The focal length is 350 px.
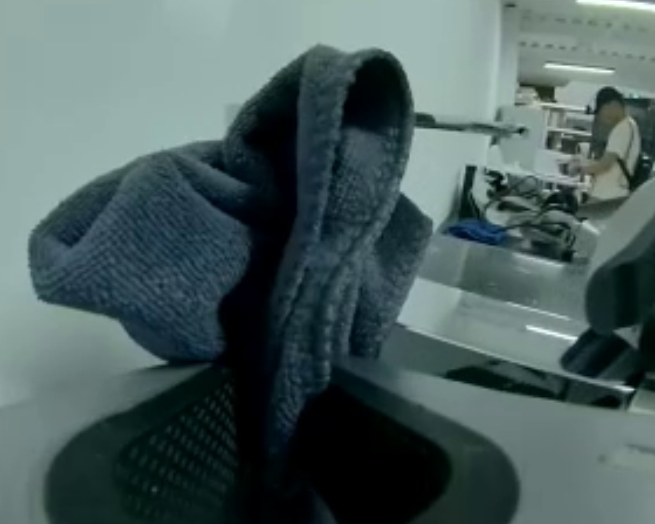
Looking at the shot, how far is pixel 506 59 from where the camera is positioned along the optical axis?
3585 mm

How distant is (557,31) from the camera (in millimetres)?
3704

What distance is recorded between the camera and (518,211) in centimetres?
106.5

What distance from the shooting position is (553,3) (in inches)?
120.58

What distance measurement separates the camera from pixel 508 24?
11.387ft

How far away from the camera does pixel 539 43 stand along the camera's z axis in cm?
410.6

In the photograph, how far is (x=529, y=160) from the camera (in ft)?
11.21

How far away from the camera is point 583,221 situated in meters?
0.83

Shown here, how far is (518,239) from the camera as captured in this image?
102.9cm
